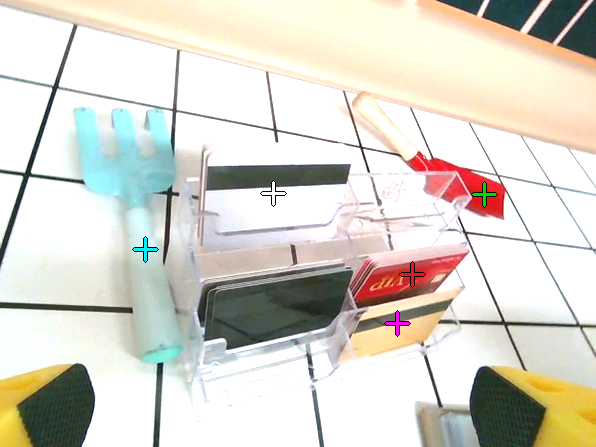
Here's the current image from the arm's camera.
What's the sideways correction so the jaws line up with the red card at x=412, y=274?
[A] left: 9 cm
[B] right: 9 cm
[B] right: 9 cm
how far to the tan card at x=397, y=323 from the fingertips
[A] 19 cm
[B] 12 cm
[A] 19 cm
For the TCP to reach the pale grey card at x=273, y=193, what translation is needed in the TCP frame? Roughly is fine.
Left: 0 cm; up: 0 cm; forward: 13 cm.
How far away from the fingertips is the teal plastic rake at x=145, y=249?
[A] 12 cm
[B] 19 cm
[B] 19 cm
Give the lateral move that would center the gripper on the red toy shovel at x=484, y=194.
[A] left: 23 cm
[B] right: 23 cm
[B] right: 23 cm
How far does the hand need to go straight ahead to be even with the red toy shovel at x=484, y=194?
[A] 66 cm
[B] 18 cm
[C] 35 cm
[C] 35 cm
